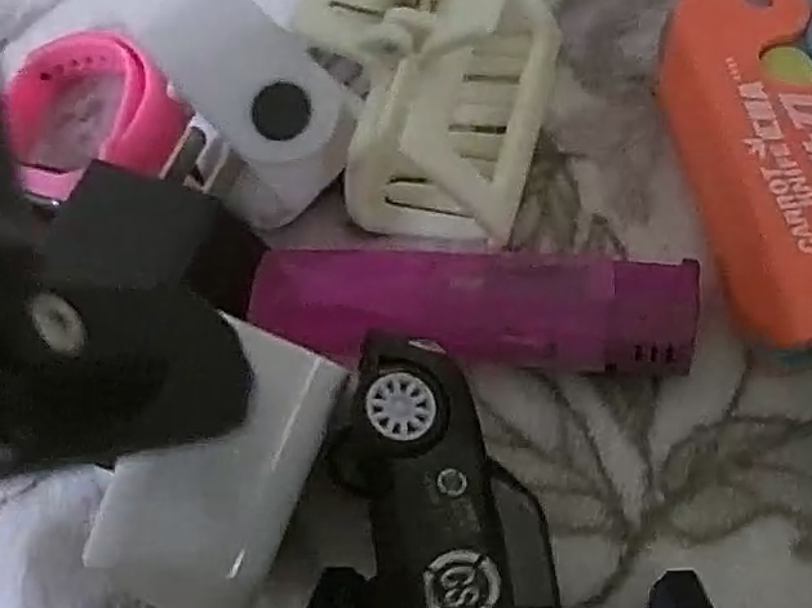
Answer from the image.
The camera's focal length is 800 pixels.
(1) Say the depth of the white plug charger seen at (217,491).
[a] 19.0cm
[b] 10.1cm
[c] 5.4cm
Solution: [b]
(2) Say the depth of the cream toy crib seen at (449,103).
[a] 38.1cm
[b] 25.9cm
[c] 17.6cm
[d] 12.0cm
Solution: [d]
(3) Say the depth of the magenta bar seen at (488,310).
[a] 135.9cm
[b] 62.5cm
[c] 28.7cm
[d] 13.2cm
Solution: [d]
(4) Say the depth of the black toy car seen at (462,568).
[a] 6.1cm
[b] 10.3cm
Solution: [b]
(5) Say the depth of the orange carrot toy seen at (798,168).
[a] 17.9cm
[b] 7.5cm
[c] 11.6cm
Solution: [c]
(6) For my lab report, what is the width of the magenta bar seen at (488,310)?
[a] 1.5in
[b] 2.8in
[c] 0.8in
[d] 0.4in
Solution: [c]
